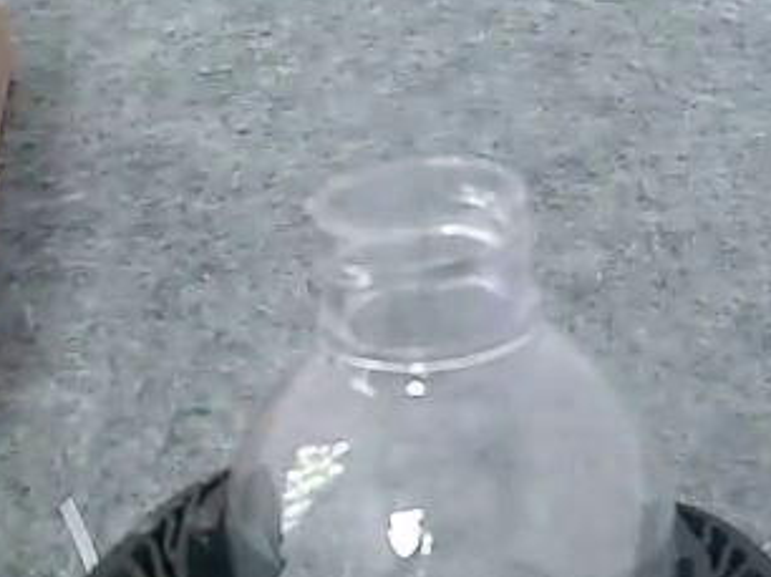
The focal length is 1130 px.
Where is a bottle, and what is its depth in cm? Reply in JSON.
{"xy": [449, 532], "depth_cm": 11.1}
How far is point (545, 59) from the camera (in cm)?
37.9
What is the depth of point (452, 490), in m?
0.11
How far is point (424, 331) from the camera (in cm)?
11.4
